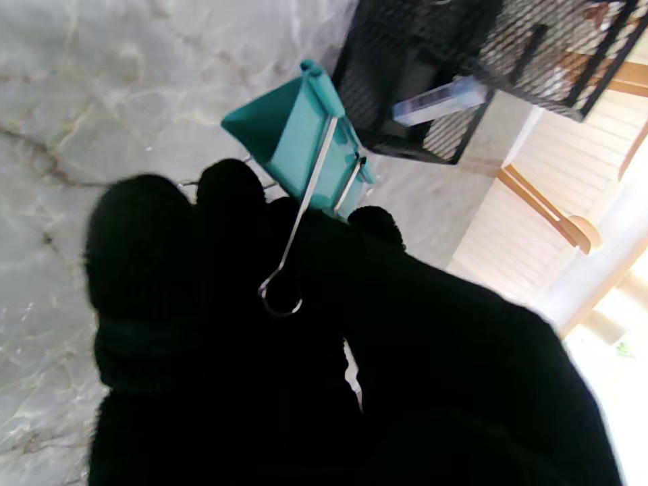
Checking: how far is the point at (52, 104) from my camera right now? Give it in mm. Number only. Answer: 117
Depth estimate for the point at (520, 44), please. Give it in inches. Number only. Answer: 6.5
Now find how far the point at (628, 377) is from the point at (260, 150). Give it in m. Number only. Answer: 0.491
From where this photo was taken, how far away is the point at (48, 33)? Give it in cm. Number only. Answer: 10.6
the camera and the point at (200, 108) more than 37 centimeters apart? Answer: No
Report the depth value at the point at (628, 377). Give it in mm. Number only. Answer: 390
